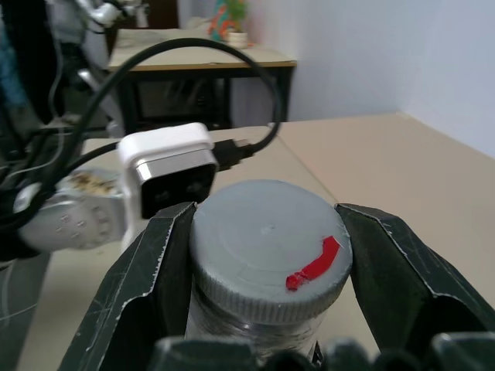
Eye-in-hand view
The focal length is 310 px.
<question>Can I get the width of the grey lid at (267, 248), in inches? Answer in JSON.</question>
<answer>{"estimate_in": 1.7}</answer>
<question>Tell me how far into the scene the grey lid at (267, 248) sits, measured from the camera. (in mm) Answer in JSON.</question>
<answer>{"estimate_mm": 81}</answer>
